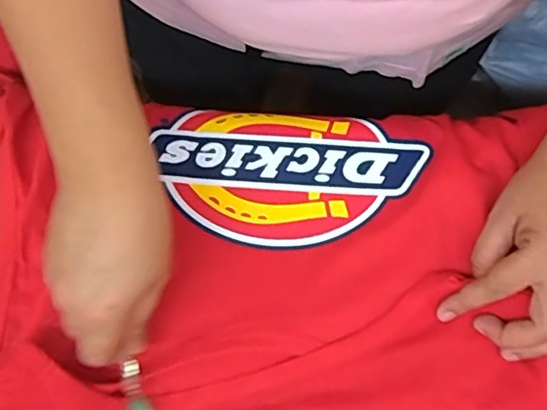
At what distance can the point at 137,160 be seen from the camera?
361 millimetres

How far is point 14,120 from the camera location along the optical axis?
472 mm

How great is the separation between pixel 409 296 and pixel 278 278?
9.9 cm

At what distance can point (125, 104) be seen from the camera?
0.356 metres

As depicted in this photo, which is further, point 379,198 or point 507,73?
point 507,73

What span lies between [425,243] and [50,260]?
267 millimetres

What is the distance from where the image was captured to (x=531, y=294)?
0.413 meters

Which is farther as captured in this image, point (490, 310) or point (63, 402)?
point (490, 310)

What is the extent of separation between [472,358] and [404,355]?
1.93 inches

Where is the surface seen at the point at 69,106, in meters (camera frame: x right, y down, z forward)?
(-0.119, -0.058, 0.341)

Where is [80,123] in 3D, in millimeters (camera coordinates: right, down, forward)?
(-113, -48, 345)

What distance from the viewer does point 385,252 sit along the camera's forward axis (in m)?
0.447

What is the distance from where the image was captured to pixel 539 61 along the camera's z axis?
0.882m

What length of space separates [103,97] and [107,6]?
5.5cm

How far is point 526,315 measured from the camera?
1.358 feet

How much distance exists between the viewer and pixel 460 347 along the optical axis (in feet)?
1.420

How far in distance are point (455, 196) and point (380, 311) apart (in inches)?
4.15

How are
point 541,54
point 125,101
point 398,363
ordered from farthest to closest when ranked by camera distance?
1. point 541,54
2. point 398,363
3. point 125,101

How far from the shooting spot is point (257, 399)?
428 mm

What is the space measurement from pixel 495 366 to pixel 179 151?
0.939 ft

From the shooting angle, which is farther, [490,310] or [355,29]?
[490,310]

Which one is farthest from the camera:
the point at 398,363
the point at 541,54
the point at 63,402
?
the point at 541,54

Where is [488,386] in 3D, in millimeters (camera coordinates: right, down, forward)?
(153, 129, 422)
